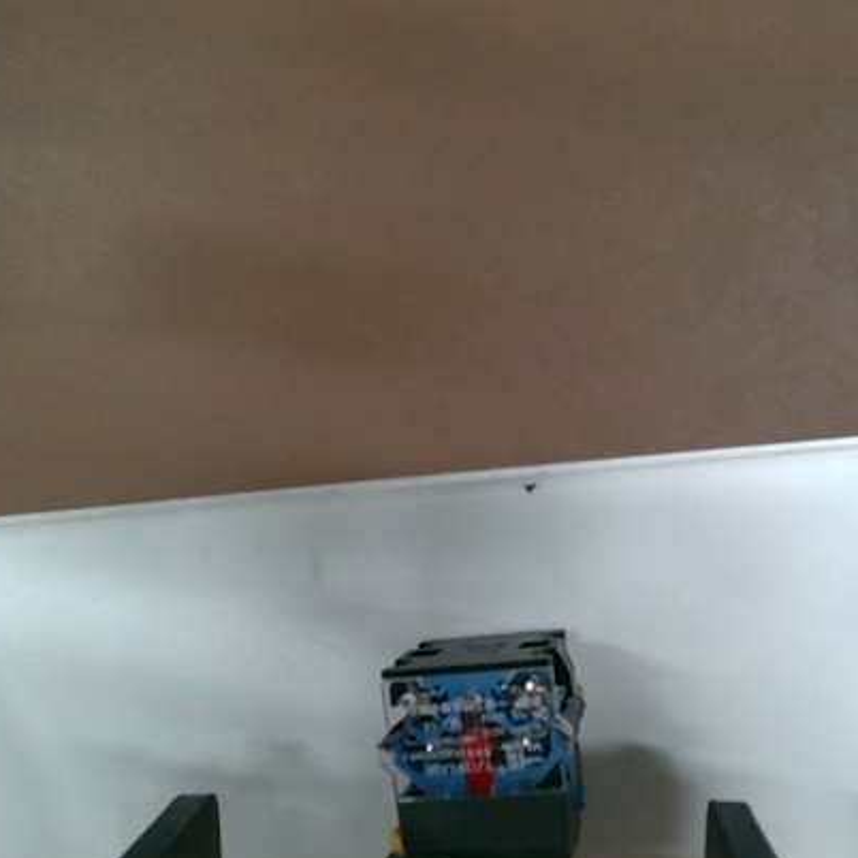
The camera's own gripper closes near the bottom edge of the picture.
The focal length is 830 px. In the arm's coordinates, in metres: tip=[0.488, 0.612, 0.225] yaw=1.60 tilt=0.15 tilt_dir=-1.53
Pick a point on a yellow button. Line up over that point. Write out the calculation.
Yellow button: pixel (481, 801)
Spot straight below the gripper: (469, 816)
Gap right in the picture ≈ 0.004 m
Gap up in the picture ≈ 0.009 m
Picture right, in the arm's axes = (cos(yaw), sin(yaw)) = (cos(1.60), sin(1.60)) = (-0.029, 1.000)
Picture up, in the arm's axes = (-sin(yaw), cos(yaw)) = (-1.000, -0.029)
Move = gap right × picture right + gap up × picture up = 0.004 × (-0.029, 1.000) + 0.009 × (-1.000, -0.029) = (-0.009, 0.004) m
New position = tip + move = (0.488, 0.612) + (-0.009, 0.004) = (0.479, 0.616) m
Distance to move = √((-0.009)² + 0.004²) = 0.010 m
Lined up before moving (within 0.02 m)? 0.010 < 0.02, so yes
